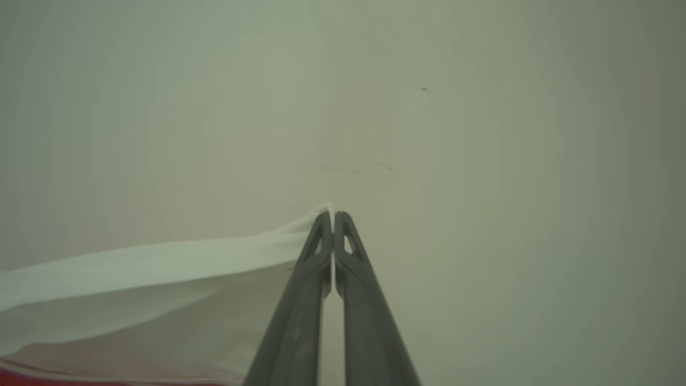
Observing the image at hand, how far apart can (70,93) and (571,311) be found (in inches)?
29.60

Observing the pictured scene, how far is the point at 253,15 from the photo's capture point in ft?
1.234

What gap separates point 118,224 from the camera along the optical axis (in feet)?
1.030

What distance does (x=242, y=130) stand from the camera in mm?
354

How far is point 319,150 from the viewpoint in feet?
1.125

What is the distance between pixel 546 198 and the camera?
1.131ft

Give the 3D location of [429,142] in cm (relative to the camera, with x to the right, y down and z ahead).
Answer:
(11.6, -9.6, 35.3)

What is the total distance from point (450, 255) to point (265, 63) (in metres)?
0.367

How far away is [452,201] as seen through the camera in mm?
346

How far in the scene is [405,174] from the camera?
348 millimetres

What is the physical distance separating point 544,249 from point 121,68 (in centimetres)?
64.3

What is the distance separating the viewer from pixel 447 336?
0.339 metres

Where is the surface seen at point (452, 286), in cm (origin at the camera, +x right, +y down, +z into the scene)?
(14.0, 9.3, 33.6)

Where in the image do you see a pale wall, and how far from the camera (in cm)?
(483,108), 35.8 cm

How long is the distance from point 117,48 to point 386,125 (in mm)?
411
